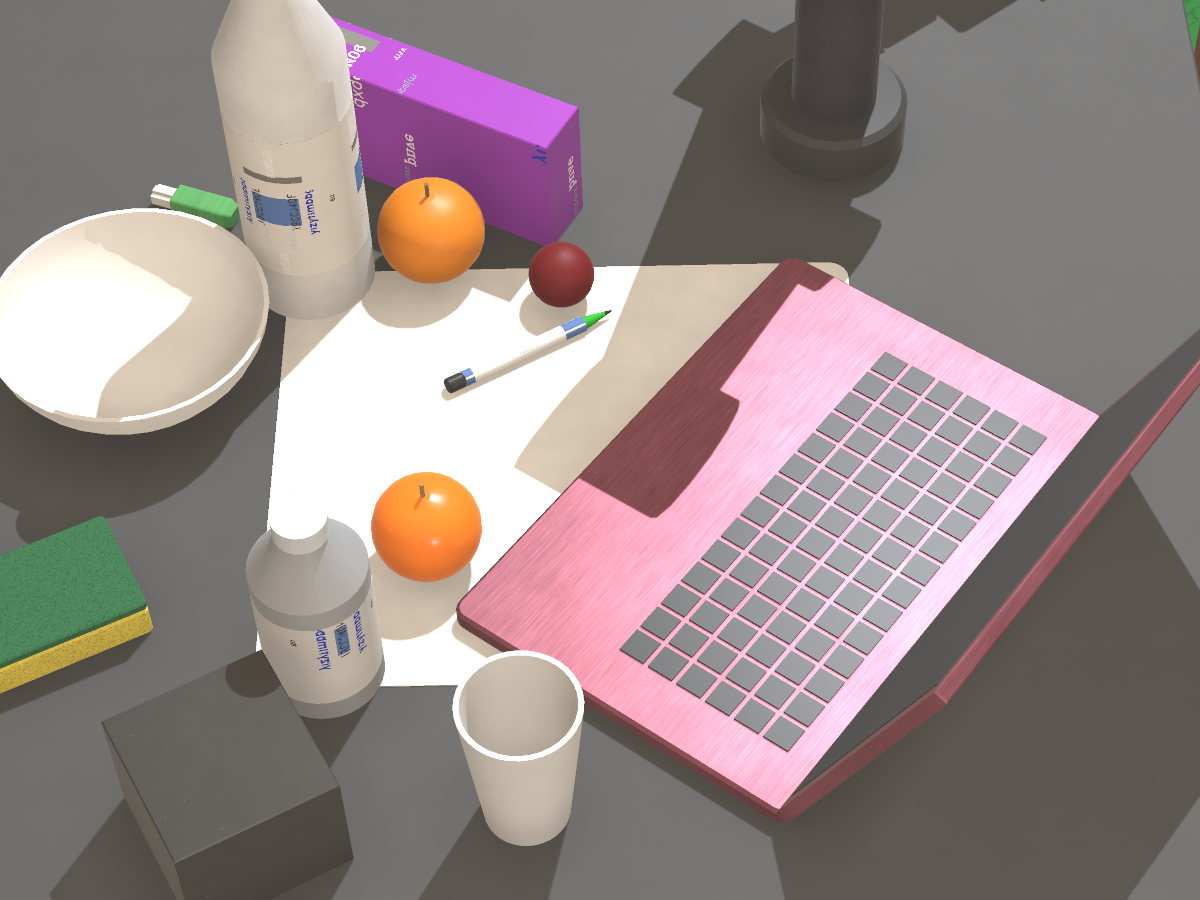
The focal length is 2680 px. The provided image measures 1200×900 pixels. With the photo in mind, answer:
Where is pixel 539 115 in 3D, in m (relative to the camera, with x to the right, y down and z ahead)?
(-0.036, -0.201, 1.615)

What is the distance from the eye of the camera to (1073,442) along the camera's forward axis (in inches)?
60.79

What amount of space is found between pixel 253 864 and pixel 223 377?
1.145 ft

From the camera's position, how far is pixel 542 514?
1.522 metres

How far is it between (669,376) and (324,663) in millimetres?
306

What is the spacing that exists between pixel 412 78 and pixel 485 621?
0.363 meters

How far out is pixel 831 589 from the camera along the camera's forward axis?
1.482m

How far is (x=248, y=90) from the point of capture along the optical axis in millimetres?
1488

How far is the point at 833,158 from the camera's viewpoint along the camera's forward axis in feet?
5.496

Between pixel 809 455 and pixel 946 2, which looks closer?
pixel 809 455

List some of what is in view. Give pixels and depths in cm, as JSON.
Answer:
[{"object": "plug", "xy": [197, 204], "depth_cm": 167.8}, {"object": "pen", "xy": [521, 352], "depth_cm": 160.1}]

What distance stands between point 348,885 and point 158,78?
2.054ft

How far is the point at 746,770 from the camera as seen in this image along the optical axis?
4.632 ft

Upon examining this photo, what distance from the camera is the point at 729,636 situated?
146.4 centimetres

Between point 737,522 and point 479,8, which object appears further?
point 479,8

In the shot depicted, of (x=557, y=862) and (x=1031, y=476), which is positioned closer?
(x=557, y=862)

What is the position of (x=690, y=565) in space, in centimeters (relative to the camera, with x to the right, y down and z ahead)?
(5.0, 6.4, 149.6)

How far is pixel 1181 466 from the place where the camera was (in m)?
1.547
